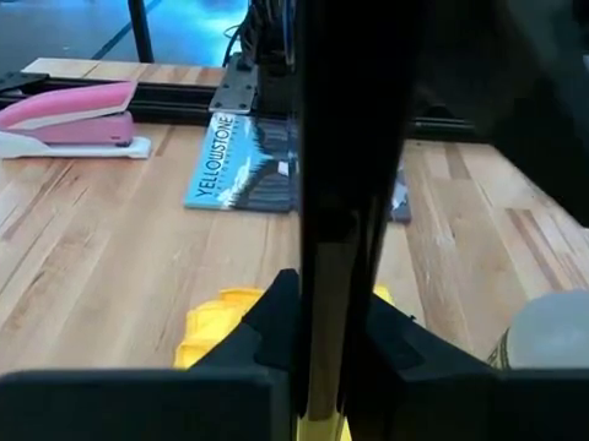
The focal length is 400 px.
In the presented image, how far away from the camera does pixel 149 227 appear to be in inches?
14.43

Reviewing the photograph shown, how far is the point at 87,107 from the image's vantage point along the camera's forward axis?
0.409m

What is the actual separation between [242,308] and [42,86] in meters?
0.475

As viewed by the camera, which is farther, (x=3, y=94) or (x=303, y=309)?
(x=3, y=94)

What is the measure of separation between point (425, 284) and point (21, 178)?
420mm

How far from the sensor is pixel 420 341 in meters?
0.067

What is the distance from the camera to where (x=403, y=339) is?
6.8 centimetres

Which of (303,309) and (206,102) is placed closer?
(303,309)

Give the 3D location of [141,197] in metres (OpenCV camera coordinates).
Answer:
(-0.156, -0.023, 0.399)

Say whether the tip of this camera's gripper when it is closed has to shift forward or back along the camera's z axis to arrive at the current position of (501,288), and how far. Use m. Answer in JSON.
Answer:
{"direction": "forward", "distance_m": 0.214}

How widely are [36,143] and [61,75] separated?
0.221 metres

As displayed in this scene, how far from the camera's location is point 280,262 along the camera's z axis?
34.1 cm

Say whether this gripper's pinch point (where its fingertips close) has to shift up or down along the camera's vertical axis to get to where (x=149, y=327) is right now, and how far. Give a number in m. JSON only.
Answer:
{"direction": "down", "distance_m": 0.059}

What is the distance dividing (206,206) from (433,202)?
226mm

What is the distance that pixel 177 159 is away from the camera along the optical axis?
0.453 metres

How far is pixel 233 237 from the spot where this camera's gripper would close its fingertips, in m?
0.260

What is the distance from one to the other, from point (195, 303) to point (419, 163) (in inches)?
11.55

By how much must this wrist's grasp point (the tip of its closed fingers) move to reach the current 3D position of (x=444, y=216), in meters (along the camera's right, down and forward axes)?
(0.138, -0.024, 0.278)

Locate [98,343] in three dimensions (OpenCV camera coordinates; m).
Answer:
(-0.139, 0.087, 0.275)

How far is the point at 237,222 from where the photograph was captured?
377 millimetres

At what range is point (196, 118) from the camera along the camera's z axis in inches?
19.83

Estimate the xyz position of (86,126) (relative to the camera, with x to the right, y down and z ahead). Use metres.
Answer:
(-0.227, -0.102, 0.424)

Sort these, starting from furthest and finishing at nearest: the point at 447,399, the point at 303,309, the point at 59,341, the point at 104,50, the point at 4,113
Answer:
the point at 104,50, the point at 4,113, the point at 59,341, the point at 303,309, the point at 447,399

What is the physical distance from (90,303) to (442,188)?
35.0cm

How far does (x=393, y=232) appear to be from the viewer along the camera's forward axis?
36.9 centimetres

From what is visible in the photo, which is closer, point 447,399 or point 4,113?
point 447,399

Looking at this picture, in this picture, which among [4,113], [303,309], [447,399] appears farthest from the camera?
[4,113]
